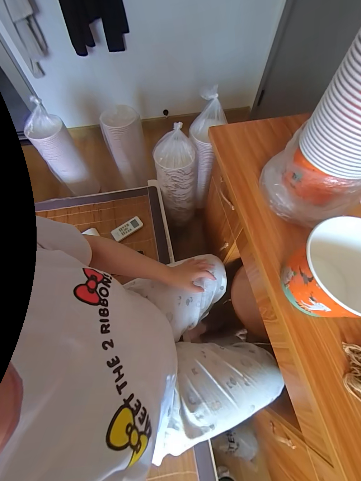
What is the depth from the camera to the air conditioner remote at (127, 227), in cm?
85.3
